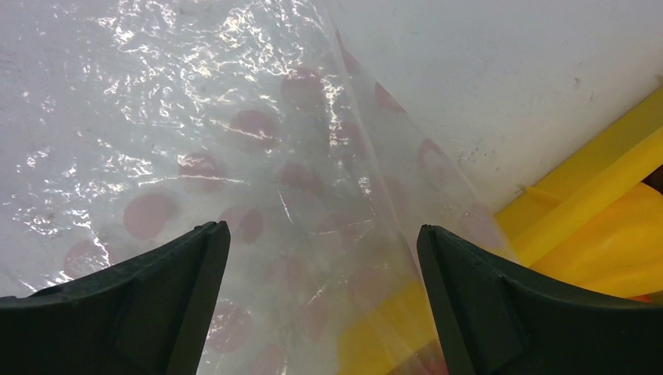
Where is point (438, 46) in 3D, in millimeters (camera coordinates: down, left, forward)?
(-88, -69, 212)

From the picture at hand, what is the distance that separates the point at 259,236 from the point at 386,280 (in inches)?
3.73

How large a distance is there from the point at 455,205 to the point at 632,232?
0.094m

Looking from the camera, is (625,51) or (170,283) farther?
(625,51)

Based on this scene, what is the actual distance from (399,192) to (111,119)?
182 millimetres

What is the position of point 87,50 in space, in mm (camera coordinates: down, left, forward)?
(-76, 135, 187)

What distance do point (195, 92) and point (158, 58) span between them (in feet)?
0.088

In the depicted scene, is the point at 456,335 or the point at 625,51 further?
the point at 625,51

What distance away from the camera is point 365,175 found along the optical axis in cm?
22.3

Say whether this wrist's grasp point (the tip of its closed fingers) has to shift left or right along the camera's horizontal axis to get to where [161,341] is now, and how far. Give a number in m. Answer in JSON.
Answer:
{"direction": "left", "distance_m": 0.043}

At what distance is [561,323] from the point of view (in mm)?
60

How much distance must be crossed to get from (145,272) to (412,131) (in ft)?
0.586

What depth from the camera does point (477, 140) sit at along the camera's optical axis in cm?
22.9

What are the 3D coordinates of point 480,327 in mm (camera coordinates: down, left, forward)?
(39, -42, 92)

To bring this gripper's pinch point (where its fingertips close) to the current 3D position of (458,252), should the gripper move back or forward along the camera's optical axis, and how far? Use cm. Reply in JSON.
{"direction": "back", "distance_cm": 4.2}

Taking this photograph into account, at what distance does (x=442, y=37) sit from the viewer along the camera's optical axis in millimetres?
211

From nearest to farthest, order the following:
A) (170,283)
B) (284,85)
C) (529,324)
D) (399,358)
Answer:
(529,324) < (170,283) < (399,358) < (284,85)

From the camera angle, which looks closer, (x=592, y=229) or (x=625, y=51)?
(x=592, y=229)

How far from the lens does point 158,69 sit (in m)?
0.194

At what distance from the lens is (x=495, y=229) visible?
9.04 inches

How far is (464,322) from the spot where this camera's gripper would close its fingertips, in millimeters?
68

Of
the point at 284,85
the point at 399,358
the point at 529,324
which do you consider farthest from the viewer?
the point at 284,85

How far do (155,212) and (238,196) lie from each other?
0.052 meters

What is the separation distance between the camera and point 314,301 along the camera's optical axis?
23.7 centimetres

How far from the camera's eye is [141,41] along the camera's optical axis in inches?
7.47

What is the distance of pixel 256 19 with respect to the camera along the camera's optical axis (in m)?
0.195

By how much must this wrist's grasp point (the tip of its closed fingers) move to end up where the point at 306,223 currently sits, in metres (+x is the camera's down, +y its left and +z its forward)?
(0.006, 0.012, 0.075)
